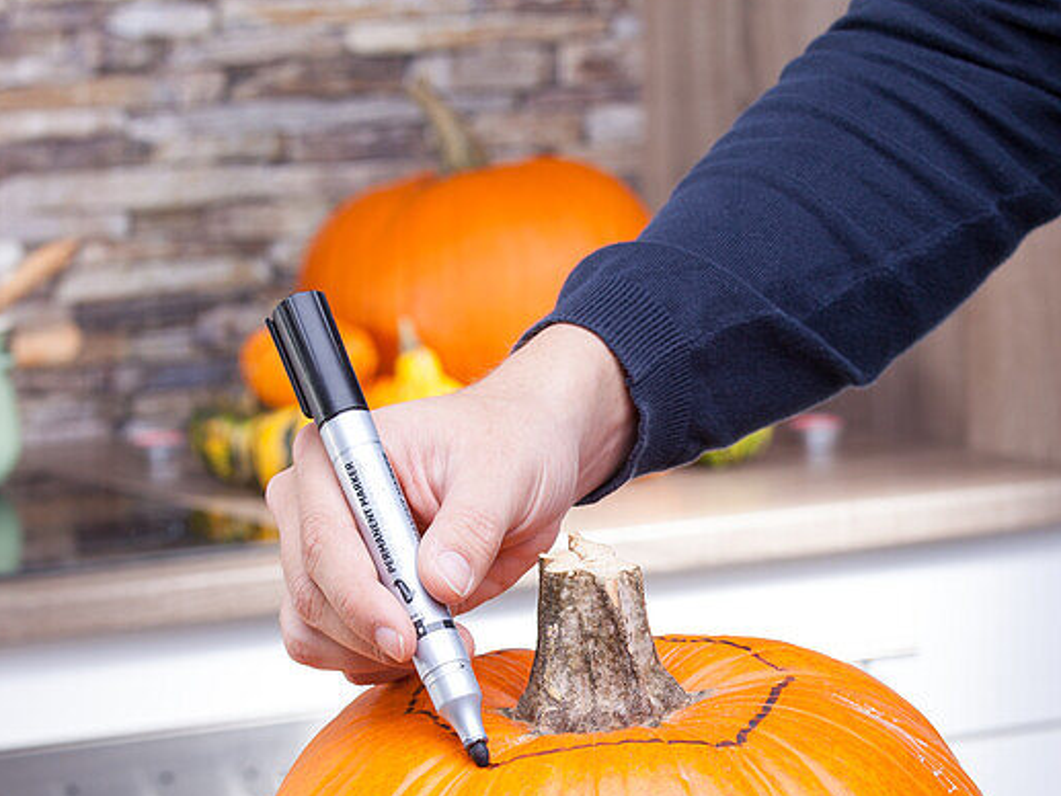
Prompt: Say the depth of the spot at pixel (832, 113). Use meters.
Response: Roughly 1.44 m

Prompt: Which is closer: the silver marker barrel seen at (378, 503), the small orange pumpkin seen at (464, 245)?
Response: The silver marker barrel

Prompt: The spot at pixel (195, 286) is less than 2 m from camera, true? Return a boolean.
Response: False

